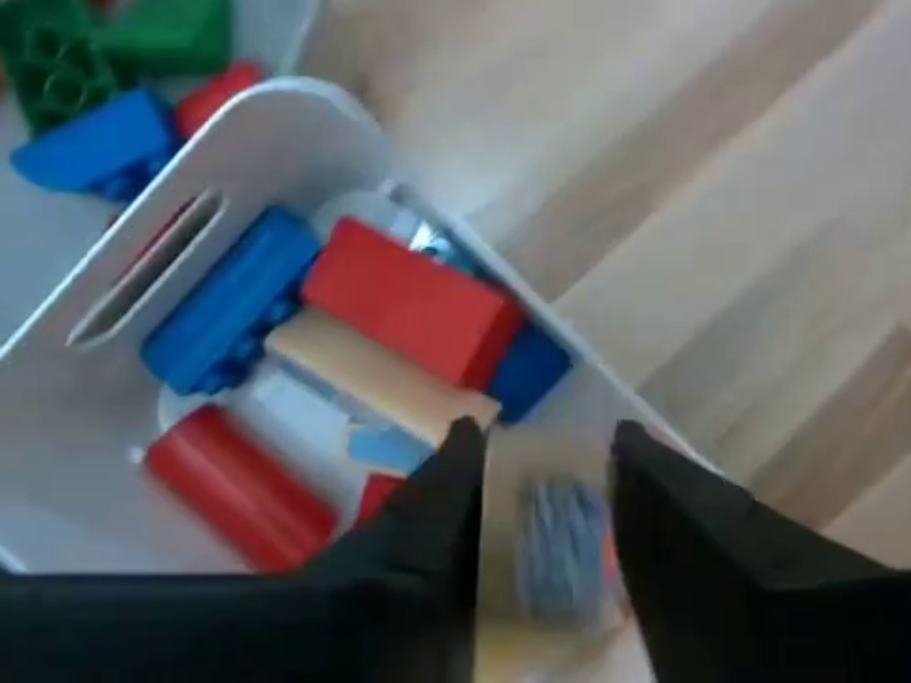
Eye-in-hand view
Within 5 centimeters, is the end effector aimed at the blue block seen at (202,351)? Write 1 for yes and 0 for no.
0
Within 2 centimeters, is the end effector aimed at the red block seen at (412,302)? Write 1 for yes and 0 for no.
0
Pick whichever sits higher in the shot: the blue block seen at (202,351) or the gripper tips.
the blue block seen at (202,351)
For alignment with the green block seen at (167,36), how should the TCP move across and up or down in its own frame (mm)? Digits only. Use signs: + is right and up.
[-112, 82]
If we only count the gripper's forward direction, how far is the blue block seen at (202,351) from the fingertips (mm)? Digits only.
81
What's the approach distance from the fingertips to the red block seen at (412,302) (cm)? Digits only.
7.6
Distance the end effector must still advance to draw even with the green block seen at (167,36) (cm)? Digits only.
11.8
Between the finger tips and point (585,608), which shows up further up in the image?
the finger tips
